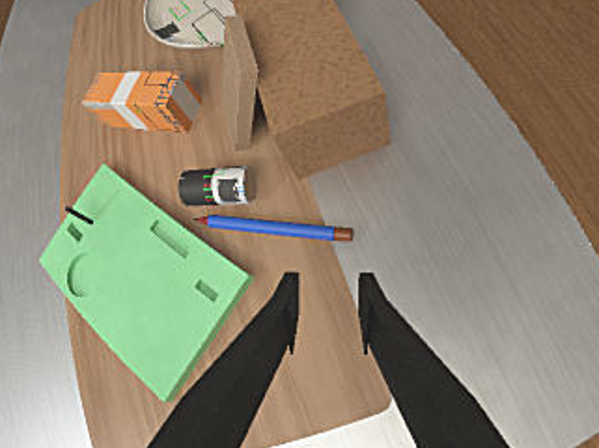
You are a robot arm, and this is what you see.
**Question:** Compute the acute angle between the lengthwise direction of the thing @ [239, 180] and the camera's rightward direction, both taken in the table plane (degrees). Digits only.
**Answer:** 3

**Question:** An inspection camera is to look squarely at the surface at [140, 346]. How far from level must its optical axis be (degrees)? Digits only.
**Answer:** 90

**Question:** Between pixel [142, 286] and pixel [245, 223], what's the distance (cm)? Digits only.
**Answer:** 8.8

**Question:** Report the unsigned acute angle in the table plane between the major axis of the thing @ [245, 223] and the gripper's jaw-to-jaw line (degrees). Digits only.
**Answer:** 9

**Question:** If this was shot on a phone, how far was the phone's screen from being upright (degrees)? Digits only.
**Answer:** 66

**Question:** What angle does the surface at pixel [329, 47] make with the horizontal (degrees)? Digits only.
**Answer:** 0

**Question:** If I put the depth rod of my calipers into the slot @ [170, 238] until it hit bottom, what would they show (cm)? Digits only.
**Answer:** 0.5

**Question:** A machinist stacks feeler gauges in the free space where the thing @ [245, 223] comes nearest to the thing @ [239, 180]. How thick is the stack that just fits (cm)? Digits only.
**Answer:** 0.6

